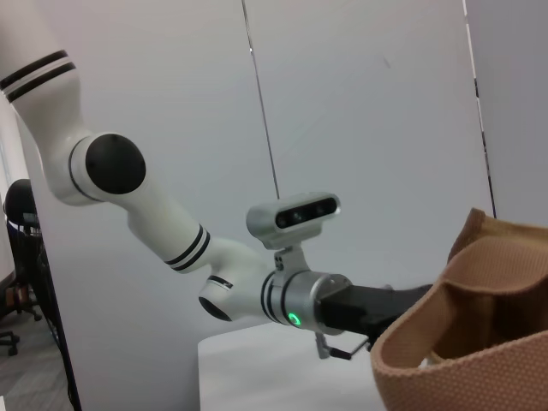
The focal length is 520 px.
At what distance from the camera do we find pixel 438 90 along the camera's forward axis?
3.215 feet

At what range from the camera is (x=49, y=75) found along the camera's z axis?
1.675 feet

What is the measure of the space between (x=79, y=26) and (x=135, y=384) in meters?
0.616

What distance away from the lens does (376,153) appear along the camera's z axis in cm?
97.3

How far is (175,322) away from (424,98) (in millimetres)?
615

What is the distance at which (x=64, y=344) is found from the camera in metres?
0.892

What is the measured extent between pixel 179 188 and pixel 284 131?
21.4 cm

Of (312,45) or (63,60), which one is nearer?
(63,60)

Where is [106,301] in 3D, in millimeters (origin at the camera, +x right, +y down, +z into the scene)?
(-297, 163, 895)

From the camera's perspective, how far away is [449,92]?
984mm

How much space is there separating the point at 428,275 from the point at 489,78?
0.386 m

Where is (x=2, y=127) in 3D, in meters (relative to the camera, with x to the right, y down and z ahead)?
(-1.579, -0.453, 2.980)

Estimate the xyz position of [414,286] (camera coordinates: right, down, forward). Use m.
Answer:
(0.263, 0.156, 1.015)

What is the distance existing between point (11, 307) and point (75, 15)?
3.368 metres

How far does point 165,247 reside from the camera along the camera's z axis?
1.955 ft

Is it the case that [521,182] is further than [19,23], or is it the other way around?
[521,182]

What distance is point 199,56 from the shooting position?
896 millimetres

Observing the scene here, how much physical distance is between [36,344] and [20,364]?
0.289m

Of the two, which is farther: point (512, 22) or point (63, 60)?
point (512, 22)

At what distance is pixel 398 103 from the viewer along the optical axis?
0.969 metres

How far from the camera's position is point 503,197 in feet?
3.280
